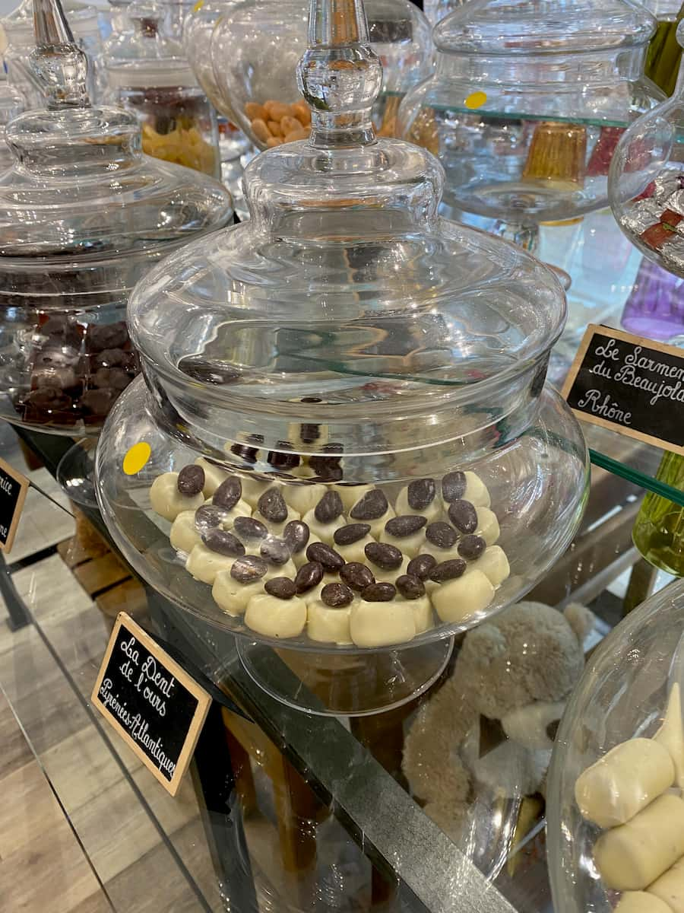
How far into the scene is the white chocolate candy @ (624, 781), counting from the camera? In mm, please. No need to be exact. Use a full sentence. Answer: The estimated depth of the white chocolate candy @ (624, 781) from the camera is 411mm.
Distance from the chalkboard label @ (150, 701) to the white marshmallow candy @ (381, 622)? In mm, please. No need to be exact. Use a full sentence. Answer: The real-world distance between the white marshmallow candy @ (381, 622) and the chalkboard label @ (150, 701) is approximately 131mm.
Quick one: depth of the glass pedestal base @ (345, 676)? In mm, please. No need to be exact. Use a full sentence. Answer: The range from the camera to the glass pedestal base @ (345, 676) is 553mm.
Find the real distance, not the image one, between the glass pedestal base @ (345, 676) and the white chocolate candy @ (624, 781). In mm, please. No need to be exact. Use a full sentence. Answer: Measured in 3D, the distance from the glass pedestal base @ (345, 676) to the white chocolate candy @ (624, 781) is 177mm.
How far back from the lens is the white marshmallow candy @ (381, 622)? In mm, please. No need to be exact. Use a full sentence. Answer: The white marshmallow candy @ (381, 622) lies at roughly 437mm from the camera.
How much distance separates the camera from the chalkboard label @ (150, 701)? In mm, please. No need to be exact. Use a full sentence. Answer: The picture puts the chalkboard label @ (150, 701) at a depth of 501mm.
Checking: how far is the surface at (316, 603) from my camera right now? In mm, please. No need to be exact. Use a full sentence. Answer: The picture puts the surface at (316, 603) at a depth of 446mm.
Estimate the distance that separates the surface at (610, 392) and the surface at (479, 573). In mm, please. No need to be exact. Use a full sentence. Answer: The actual distance between the surface at (610, 392) and the surface at (479, 573) is close to 134mm.
